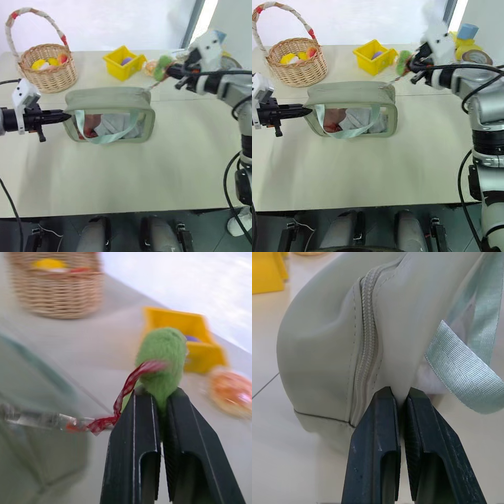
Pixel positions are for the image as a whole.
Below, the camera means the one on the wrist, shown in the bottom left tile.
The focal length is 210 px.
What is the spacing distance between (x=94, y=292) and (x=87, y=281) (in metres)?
0.045

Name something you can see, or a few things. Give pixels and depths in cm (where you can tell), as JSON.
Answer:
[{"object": "green plush keychain", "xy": [163, 357], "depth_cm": 8.5}, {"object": "thin red cord", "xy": [122, 396]}]

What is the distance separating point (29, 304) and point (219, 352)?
1.314 ft

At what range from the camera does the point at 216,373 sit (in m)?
0.389

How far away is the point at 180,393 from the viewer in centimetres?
7.9

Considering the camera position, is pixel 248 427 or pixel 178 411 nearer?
pixel 178 411

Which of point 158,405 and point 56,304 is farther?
point 56,304

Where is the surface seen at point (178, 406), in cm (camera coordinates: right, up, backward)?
(1.8, -1.0, -7.2)

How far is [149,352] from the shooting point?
0.289ft

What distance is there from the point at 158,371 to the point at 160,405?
0.53 inches

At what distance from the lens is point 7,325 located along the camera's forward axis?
16.30 inches

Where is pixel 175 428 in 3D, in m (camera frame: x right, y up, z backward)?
(0.016, -0.016, -0.066)

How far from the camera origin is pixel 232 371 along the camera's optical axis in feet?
1.413

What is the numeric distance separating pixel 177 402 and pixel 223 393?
1.058ft

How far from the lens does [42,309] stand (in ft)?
1.395

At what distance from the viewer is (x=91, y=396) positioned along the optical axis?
315 millimetres

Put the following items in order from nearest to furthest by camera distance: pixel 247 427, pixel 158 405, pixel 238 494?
pixel 238 494, pixel 158 405, pixel 247 427

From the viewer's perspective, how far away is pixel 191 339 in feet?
1.464
